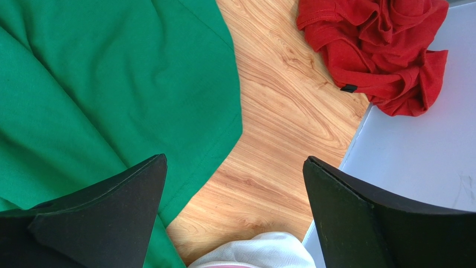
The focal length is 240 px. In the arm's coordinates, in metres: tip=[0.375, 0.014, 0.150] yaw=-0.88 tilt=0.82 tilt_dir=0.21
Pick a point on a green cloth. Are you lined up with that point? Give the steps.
Green cloth: at (119, 83)
Where the gripper would land, going straight down: (182, 130)
Offset right in the picture: about -0.060 m
Offset up in the picture: about 0.052 m
Picture right, in the arm's axes = (cos(yaw), sin(yaw)) = (cos(-0.88), sin(-0.88)) = (0.637, -0.771)
Picture up, in the arm's axes = (-sin(yaw), cos(yaw)) = (0.771, 0.637)
Move = offset right * picture right + offset up * picture up = -0.060 * (0.637, -0.771) + 0.052 * (0.771, 0.637) = (0.002, 0.079) m
Target = tip + move = (0.375, 0.014) + (0.002, 0.079) = (0.377, 0.093) m
Distance to move = sqrt(0.002^2 + 0.079^2) = 0.079 m
Lined up (within 0.02 m)? 0.079 >= 0.02, so no
